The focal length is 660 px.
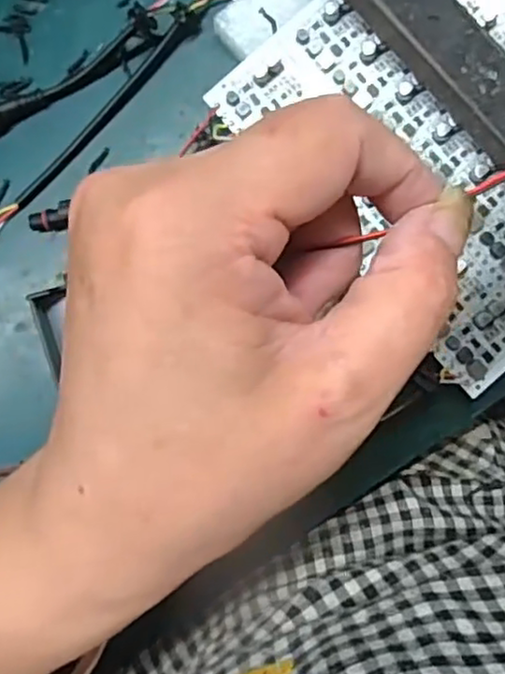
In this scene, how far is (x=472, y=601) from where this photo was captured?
8.98 inches

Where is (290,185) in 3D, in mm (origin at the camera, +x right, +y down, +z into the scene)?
(7, -29, 122)

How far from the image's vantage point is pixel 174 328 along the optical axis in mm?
118

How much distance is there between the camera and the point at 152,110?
12.07 inches

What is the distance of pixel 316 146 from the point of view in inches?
4.86

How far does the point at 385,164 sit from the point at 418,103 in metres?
0.16

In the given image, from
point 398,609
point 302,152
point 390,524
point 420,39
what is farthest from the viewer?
point 390,524

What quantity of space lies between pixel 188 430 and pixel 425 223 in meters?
0.07

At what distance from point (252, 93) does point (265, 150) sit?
0.17 m

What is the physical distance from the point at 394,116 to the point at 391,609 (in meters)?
0.20

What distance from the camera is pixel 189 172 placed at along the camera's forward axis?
0.12 meters

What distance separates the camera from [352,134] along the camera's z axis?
128mm

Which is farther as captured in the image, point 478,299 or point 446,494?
point 446,494

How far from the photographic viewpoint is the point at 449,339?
0.28 m

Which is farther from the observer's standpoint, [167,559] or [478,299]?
[478,299]

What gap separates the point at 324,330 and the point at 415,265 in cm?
2.4

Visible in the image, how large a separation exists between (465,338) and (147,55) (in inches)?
7.54

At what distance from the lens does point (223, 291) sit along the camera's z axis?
0.386 ft

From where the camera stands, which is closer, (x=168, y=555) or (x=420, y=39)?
(x=168, y=555)

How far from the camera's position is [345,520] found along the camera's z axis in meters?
0.32

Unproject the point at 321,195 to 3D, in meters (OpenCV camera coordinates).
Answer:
(0.014, -0.028, 0.128)

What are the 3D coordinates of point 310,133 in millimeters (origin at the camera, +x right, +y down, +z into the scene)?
(11, -39, 123)

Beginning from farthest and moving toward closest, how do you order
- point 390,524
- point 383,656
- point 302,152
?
point 390,524, point 383,656, point 302,152
